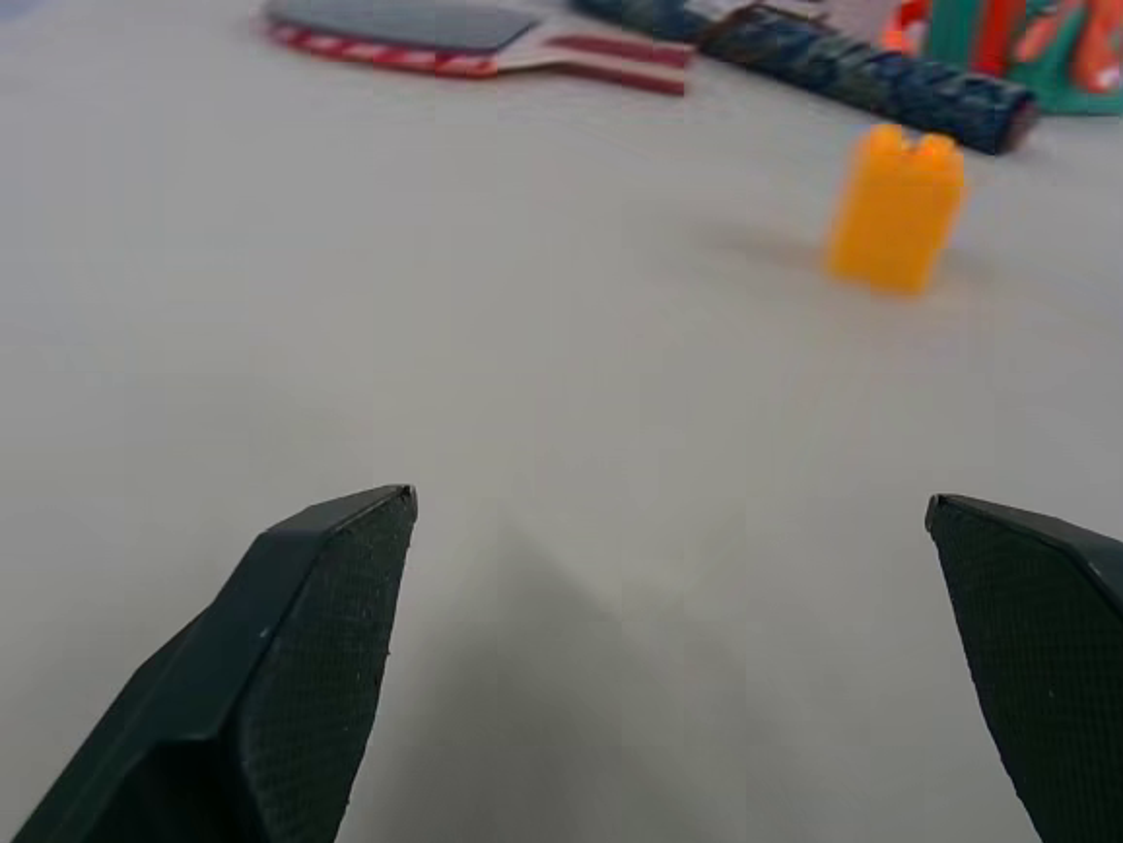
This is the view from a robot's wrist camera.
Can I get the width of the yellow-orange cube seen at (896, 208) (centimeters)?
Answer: My estimate is 3.4 cm.
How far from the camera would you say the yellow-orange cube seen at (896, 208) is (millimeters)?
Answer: 233 mm.
